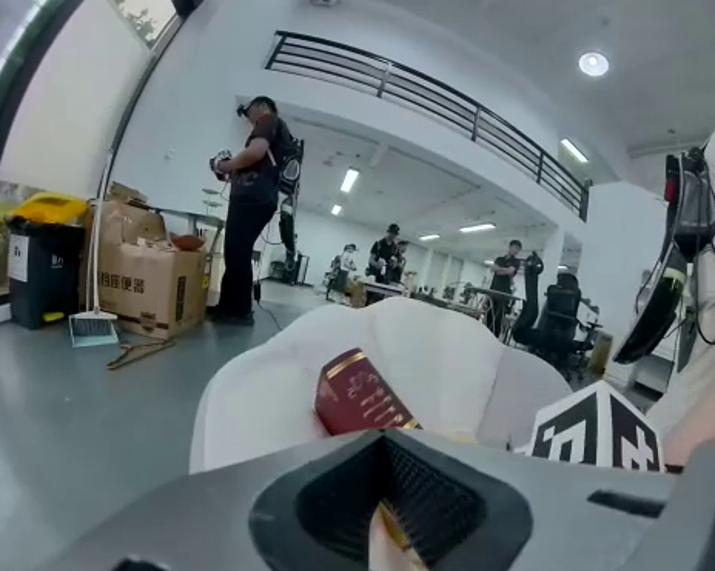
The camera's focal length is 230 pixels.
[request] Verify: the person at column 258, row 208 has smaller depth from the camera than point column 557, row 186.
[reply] yes
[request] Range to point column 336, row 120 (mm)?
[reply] about 2762 millimetres
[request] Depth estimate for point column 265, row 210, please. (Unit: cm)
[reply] about 158.0 centimetres
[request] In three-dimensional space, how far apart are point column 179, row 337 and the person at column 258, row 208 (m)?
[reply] about 0.964 metres
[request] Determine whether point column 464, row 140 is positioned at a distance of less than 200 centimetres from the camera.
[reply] no
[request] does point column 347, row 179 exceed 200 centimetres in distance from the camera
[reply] yes
